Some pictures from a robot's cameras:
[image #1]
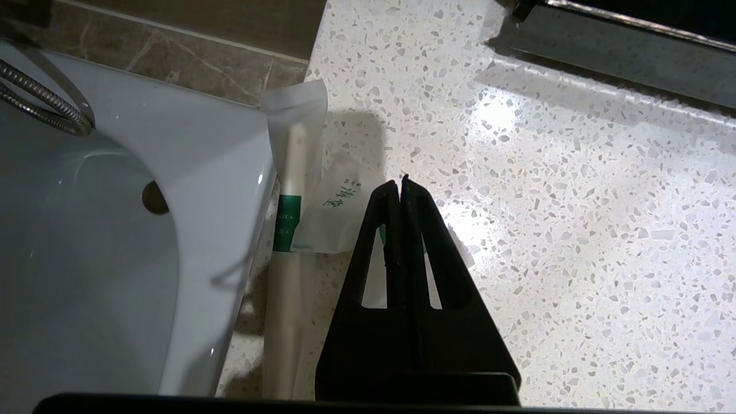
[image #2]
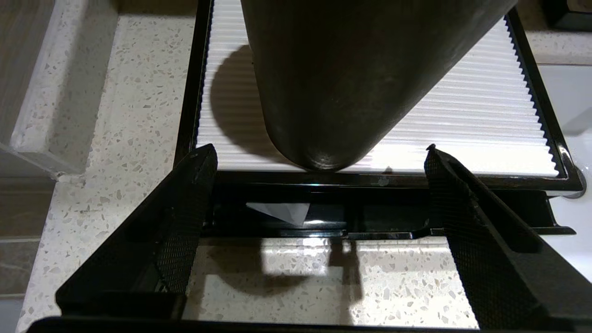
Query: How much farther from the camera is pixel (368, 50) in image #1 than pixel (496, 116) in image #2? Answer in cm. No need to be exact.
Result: 3 cm
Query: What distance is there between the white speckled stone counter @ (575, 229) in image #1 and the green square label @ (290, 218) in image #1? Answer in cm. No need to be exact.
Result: 15 cm
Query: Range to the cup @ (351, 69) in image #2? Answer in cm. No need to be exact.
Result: 7 cm
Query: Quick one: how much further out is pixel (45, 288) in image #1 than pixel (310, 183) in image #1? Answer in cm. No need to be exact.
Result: 69 cm
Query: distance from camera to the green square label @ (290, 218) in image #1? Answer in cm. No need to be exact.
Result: 18 cm
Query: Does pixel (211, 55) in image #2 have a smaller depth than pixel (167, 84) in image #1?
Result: Yes
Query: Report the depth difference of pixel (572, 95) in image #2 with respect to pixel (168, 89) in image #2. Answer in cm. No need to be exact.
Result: 10 cm
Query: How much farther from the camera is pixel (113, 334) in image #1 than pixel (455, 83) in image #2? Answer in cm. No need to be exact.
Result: 69 cm
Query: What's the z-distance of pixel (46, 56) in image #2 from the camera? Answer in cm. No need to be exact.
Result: 19 cm
